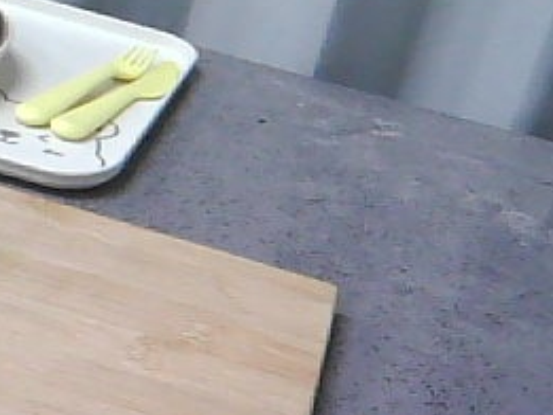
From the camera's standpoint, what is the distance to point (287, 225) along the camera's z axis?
569mm

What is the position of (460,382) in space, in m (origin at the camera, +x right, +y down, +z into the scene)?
(0.082, 0.078, 0.469)

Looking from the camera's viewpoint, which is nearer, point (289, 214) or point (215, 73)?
point (289, 214)

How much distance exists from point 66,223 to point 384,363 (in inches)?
6.23

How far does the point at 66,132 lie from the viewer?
0.591 m

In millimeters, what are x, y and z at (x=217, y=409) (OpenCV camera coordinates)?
(-22, 75, 381)

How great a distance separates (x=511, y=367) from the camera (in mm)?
491

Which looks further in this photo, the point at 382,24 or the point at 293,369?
the point at 382,24

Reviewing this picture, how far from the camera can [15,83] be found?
649 mm

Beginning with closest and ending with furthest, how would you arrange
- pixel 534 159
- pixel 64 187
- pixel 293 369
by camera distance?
pixel 293 369
pixel 64 187
pixel 534 159

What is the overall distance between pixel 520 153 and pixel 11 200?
16.16 inches

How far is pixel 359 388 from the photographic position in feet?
1.456

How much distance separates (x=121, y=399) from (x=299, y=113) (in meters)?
0.387

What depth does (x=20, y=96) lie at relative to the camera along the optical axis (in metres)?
0.631

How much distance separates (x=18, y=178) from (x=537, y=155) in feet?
1.294

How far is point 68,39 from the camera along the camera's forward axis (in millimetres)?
737

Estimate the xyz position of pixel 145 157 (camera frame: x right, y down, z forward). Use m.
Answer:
(-0.076, -0.029, 0.603)

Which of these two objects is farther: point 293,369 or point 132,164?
point 132,164

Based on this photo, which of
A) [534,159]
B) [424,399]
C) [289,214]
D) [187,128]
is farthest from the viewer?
[534,159]

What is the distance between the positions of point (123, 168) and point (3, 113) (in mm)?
82

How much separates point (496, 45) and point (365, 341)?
1.273 feet

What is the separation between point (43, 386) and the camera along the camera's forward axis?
36.8 centimetres

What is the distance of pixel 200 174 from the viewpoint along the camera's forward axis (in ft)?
1.971
